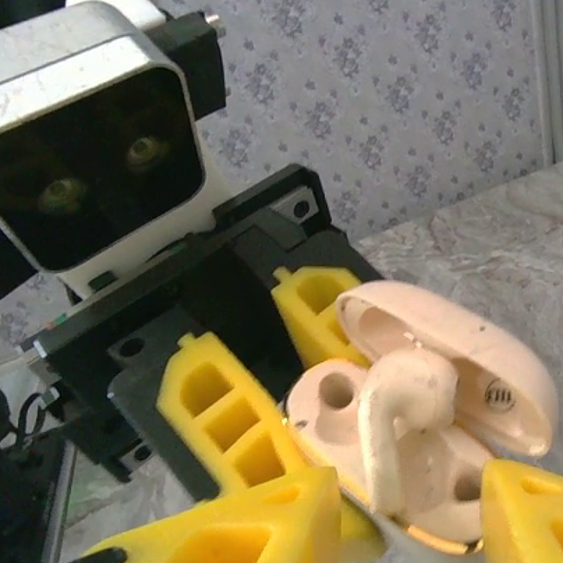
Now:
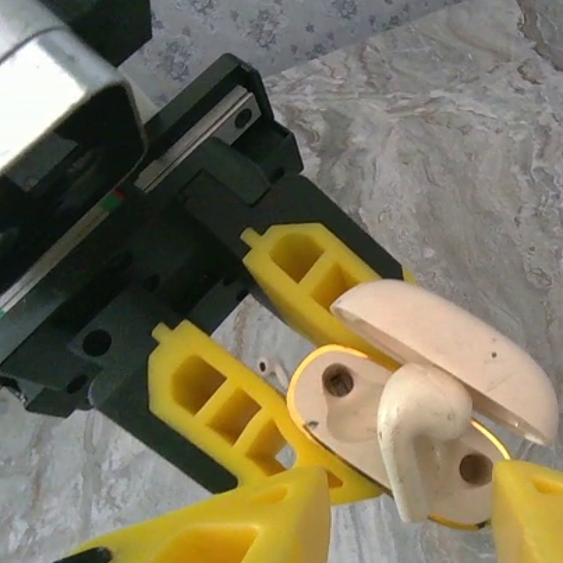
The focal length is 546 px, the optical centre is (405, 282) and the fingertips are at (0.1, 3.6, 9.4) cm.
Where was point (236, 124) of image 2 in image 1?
[295, 212]
